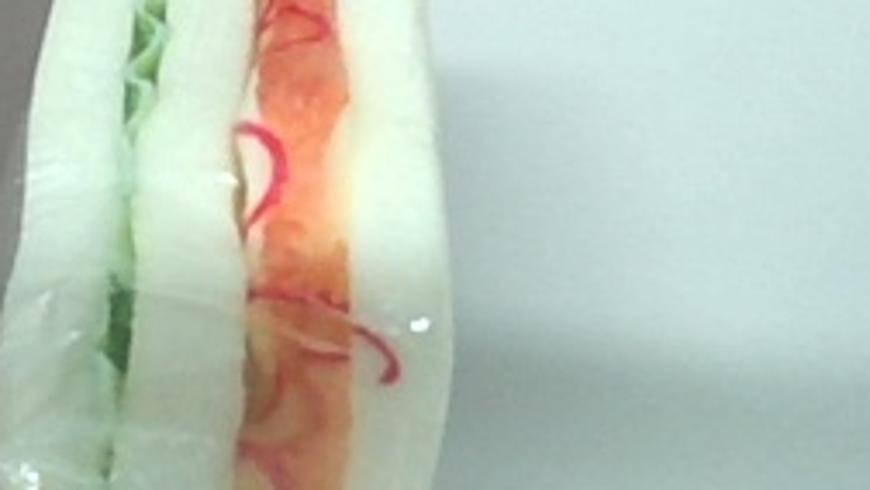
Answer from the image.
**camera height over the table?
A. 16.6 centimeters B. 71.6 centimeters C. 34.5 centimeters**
C

